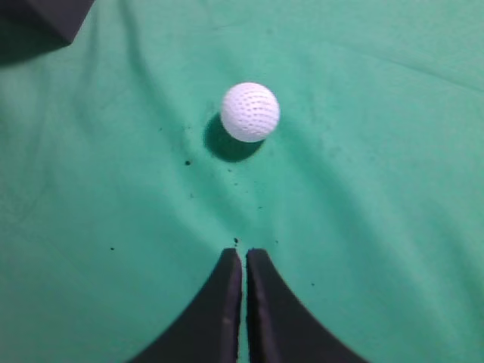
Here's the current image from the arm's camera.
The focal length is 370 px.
Q1. Wedging a spacer between the cube at pixel [42, 18] and the ball at pixel [250, 112], should it be placed just right or left of the cube at pixel [42, 18] in the image? Return JSON.
A1. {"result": "right"}

Q2. If the cube at pixel [42, 18] gets towed away from the middle of the image, which side goes first, left or right? Return JSON.
A2. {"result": "left"}

Q3. In standard image coordinates, where y grows downward, which of the cube at pixel [42, 18] or the ball at pixel [250, 112] has the smaller y value? Return JSON.
A3. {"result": "the cube"}

